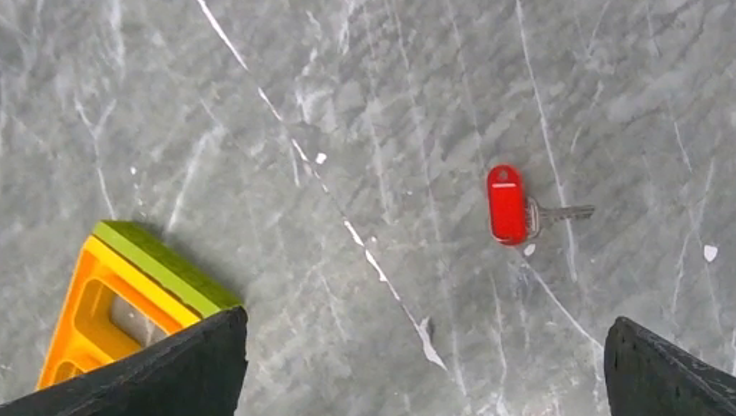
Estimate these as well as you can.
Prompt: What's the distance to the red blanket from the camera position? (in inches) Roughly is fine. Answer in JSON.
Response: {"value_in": null}

Prompt: The surface at column 142, row 357 — depth? (in inches) Roughly is fine. Answer in JSON.
Response: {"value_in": 4}

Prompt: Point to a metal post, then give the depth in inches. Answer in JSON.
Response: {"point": null, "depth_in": null}

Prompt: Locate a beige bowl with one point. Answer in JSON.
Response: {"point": null}

Prompt: How far off is the key from whoever took this picture? (in inches) Roughly is fine. Answer in JSON.
Response: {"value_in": 14}

